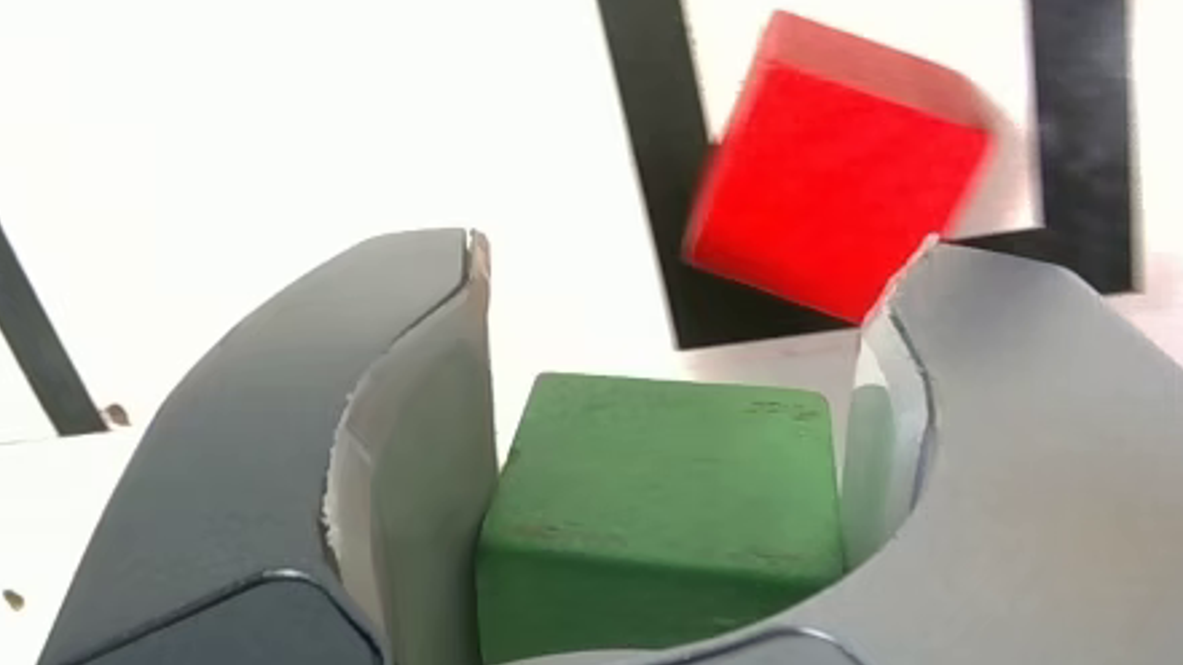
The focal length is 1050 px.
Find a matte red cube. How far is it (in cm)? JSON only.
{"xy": [849, 162], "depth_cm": 17.7}
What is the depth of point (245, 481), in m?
0.083
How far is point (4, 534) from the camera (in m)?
0.344
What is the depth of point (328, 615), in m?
0.071
